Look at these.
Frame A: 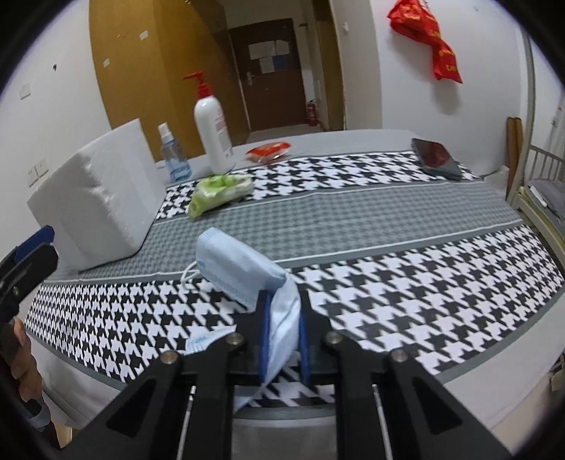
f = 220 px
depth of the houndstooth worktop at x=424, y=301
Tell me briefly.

The depth is 14.0 cm.

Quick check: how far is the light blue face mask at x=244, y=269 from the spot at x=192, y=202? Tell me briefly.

Around 18.6 cm, point to point.

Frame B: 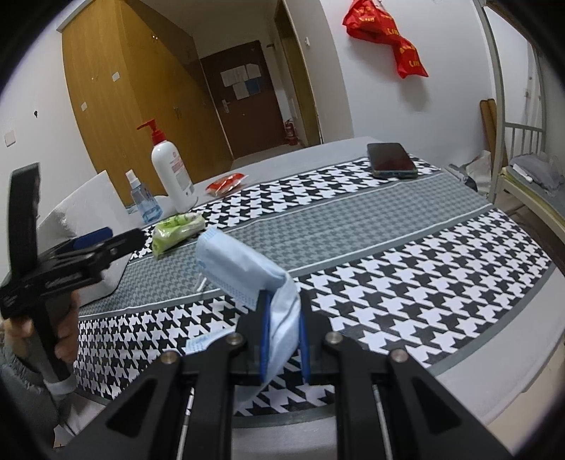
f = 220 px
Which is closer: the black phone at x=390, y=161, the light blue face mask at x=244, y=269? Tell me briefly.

The light blue face mask is the nearer one.

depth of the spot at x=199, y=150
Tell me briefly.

Roughly 205.4 cm from the viewpoint.

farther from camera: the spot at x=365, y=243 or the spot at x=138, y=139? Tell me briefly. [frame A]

The spot at x=138, y=139 is further.

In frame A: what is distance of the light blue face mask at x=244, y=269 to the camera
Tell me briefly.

Close to 12.3 cm.

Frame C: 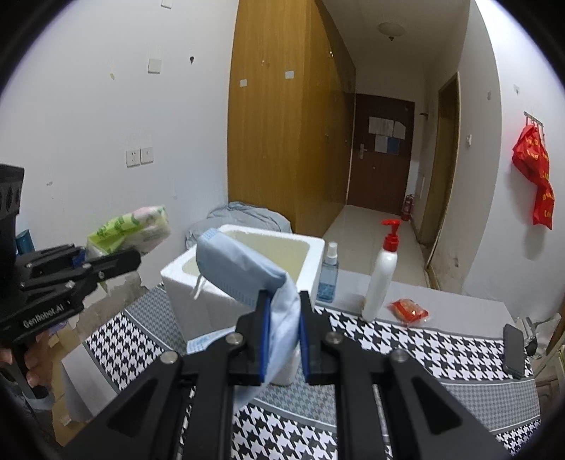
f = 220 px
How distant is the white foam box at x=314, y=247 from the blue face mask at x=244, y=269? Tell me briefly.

Around 20.3 cm, point to point.

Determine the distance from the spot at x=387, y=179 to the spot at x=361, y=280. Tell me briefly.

My estimate is 344.7 cm.

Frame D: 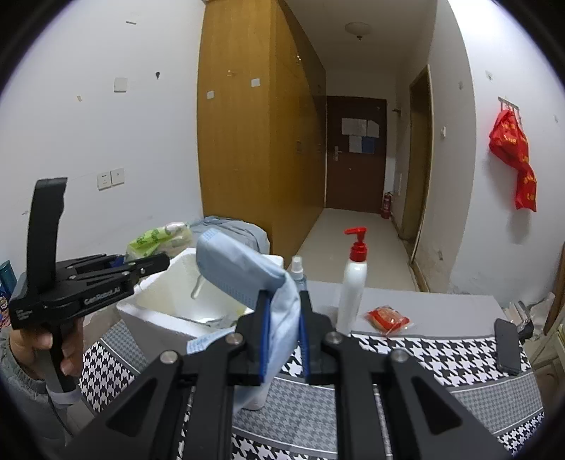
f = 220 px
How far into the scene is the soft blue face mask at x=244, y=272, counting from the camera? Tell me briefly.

It's roughly 12.4 cm from the lens.

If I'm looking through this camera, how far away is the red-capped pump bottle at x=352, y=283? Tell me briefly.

Close to 32.2 cm.

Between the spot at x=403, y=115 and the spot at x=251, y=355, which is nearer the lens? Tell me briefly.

The spot at x=251, y=355 is nearer.

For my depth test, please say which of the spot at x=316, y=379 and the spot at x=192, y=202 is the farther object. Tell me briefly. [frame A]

The spot at x=192, y=202 is the farther one.

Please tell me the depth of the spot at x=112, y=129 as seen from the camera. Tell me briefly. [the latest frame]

About 74.0 cm.

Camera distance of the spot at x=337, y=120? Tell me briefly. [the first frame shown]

The camera is 242.3 cm from the spot at x=337, y=120.

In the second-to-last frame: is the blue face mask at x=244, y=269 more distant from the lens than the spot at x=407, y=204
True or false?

False

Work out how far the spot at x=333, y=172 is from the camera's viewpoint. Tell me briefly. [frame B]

The camera is 35.6 cm from the spot at x=333, y=172.

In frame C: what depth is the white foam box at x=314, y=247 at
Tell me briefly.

It's 31.3 cm away.

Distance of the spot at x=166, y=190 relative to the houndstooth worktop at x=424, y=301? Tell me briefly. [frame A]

approx 44.9 cm

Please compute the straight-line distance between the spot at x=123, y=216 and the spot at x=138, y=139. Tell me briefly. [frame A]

Approximately 14.4 cm.

